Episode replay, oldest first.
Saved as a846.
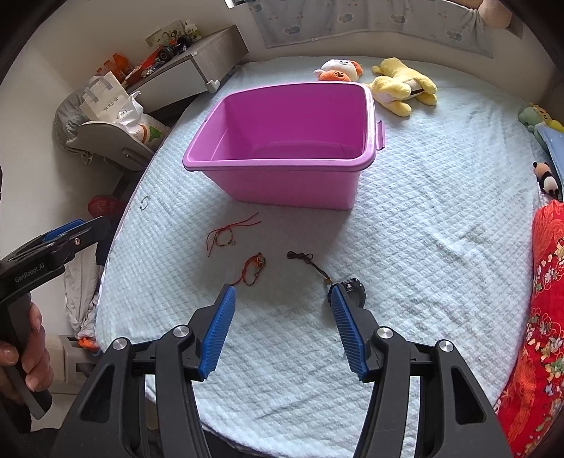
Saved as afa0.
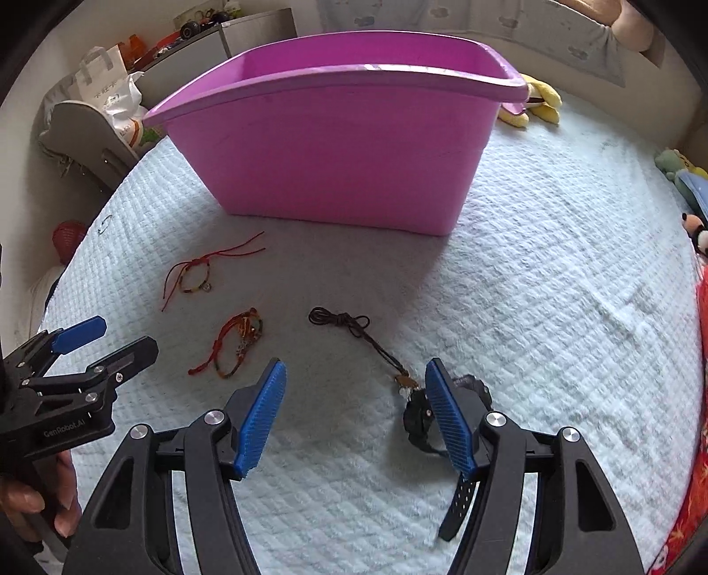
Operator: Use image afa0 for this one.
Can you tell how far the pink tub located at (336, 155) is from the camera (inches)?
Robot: 8.0
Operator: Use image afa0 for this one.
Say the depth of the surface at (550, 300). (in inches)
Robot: 9.3
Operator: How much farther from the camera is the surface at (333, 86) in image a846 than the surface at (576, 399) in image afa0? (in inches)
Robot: 7.4
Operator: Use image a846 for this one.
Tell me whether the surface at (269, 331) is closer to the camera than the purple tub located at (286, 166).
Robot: Nope.
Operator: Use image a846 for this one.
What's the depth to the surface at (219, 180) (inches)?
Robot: 17.1
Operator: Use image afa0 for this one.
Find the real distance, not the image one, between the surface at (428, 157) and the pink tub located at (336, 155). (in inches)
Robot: 3.0
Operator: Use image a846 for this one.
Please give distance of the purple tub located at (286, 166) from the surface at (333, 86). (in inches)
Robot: 10.0
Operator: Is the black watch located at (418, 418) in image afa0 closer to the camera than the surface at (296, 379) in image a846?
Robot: Yep.
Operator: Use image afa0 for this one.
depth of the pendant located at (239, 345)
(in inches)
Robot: 9.7
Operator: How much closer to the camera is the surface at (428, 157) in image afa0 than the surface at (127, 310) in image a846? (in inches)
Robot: 13.4
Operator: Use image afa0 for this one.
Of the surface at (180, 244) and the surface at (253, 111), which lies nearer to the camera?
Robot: surface at (253, 111)
